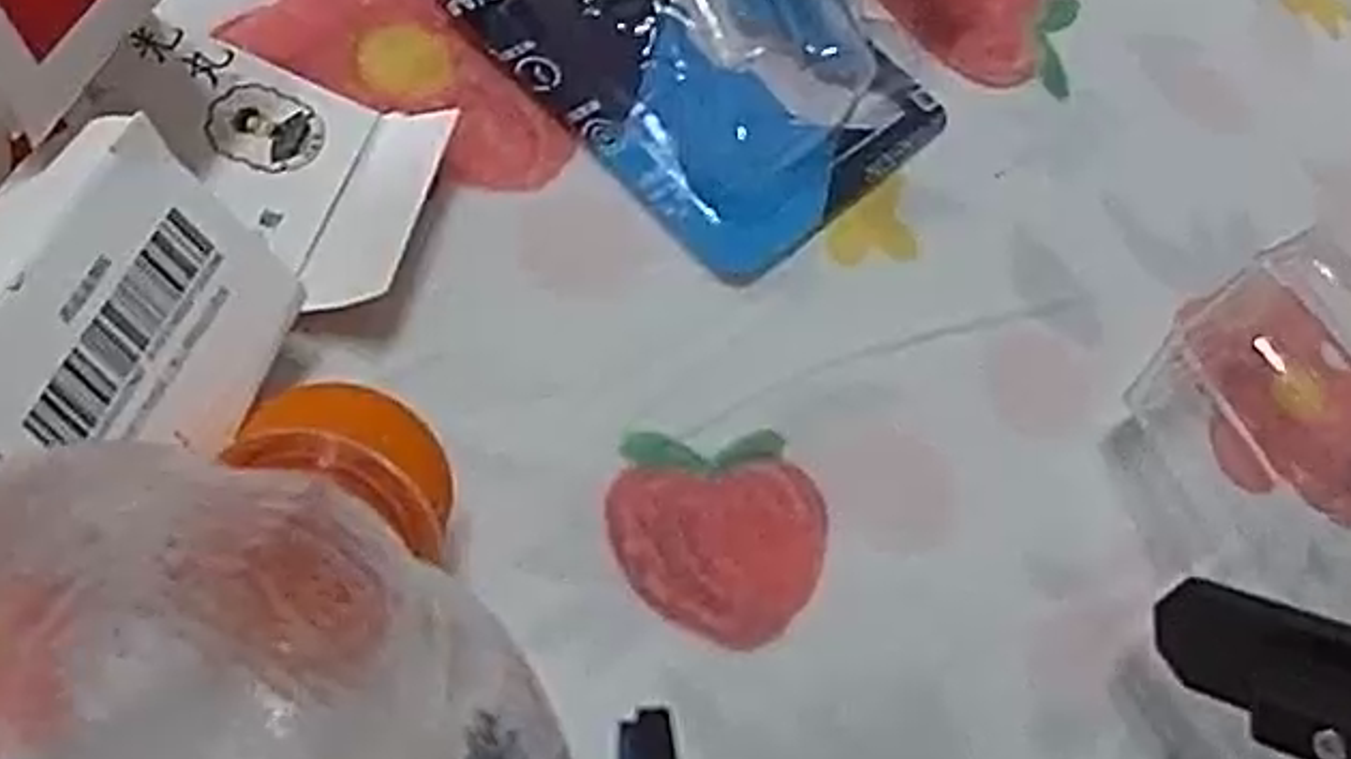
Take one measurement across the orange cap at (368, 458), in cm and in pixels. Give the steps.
True size ≈ 2.7 cm
Edges: (257, 404), (454, 500)
Size in the image = √((454 − 257)² + (500 − 404)²) = 219 px
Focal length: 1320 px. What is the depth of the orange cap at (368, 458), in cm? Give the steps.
Depth = focal length × true size / size in the image = 1320 × 2.7 / 219 = 16.3 cm
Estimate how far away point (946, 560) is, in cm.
19.8
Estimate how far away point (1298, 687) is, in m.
0.152
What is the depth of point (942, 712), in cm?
18.7
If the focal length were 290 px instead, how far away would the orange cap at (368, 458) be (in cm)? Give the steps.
Depth = focal length × true size / size in the image = 290 × 2.7 / 219 = 3.6 cm
